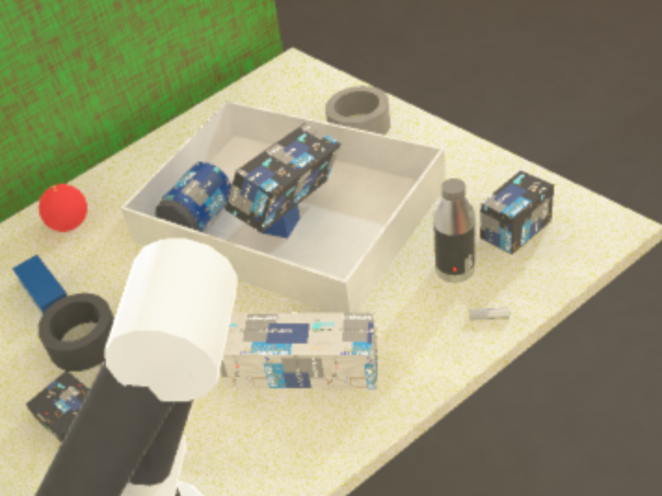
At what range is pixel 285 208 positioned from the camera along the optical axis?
50.26 inches

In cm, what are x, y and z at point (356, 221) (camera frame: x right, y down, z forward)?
(3.5, -4.0, 134.4)

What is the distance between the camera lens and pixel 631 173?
2.588m

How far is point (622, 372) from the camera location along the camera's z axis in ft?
6.915

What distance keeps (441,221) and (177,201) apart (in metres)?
0.402

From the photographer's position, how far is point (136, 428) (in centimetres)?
70.9

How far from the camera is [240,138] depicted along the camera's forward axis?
5.038 ft

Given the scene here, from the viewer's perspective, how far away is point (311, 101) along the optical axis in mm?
1595

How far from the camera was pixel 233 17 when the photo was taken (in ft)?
5.456

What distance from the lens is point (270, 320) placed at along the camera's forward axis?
1.125 metres

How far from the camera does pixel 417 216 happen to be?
51.74 inches

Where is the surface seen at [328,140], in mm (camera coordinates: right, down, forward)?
(-7, -164, 1333)

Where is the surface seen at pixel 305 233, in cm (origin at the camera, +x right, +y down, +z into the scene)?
(-4.1, -2.3, 133.9)
